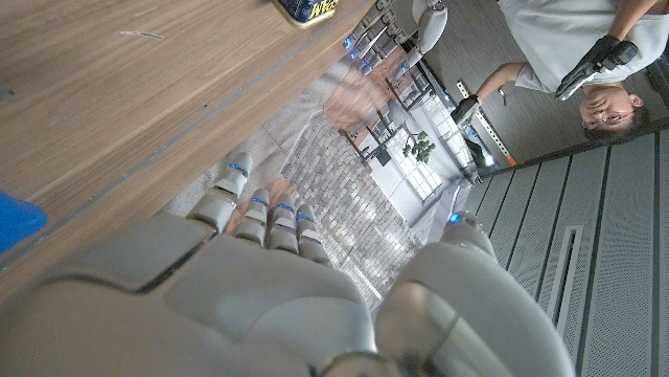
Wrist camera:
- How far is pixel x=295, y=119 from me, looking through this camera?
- roughly 787 millimetres
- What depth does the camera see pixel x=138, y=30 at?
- roughly 195 millimetres
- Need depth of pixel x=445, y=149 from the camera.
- roughly 1135 millimetres
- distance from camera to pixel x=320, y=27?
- roughly 496 millimetres
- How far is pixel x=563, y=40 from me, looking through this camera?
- roughly 1042 millimetres
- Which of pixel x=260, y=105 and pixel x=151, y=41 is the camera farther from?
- pixel x=260, y=105
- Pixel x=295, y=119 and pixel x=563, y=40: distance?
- roughly 1263 millimetres
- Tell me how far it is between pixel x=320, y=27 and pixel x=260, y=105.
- roughly 208 millimetres
